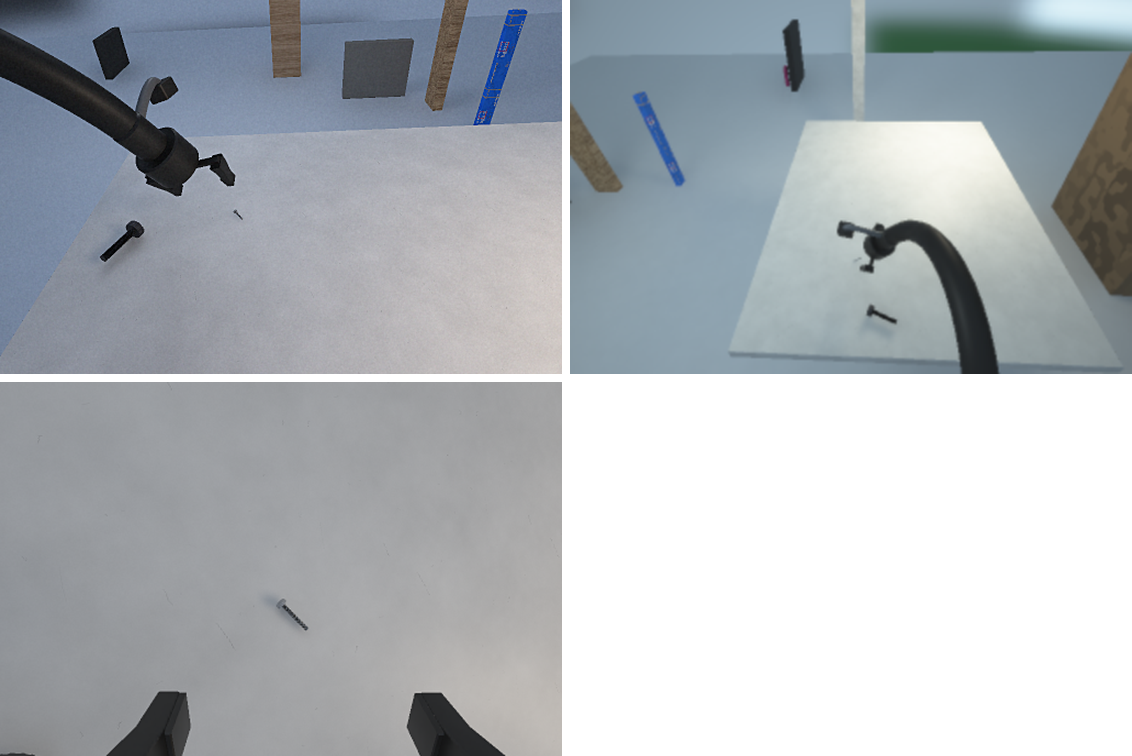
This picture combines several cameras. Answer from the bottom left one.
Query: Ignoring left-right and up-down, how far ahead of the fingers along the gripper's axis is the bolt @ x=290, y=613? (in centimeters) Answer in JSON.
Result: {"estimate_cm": 9.7}
